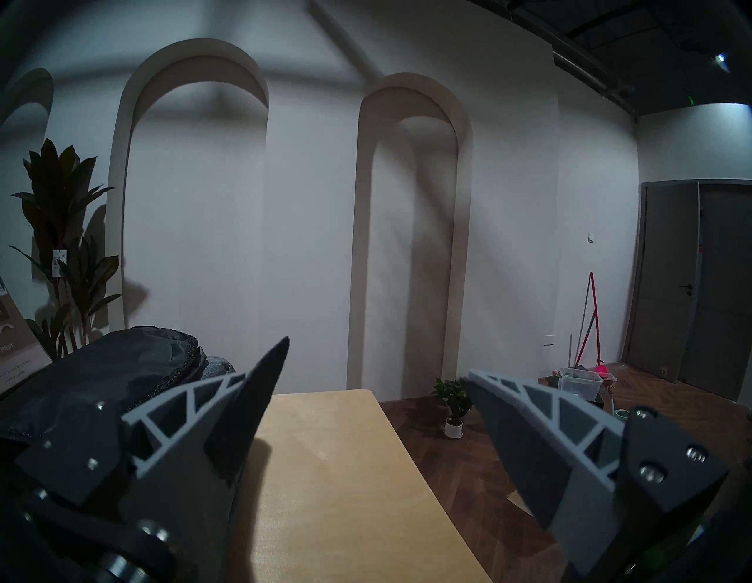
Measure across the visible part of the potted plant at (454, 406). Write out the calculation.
Actual size ≈ 31.1 cm
Edge pixels: (446, 380), (462, 431)
Apparent size = √((462 - 446)² + (431 - 380)²) = 53 px
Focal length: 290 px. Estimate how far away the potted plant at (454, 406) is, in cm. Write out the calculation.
Depth = focal length × actual size / apparent size = 290 × 31.1 / 53 = 170.2 cm
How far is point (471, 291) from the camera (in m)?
1.915
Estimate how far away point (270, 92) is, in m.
1.377
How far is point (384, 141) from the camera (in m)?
1.795
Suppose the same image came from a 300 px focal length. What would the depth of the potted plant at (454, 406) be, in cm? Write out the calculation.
Depth = focal length × actual size / apparent size = 300 × 31.1 / 53 = 176.0 cm
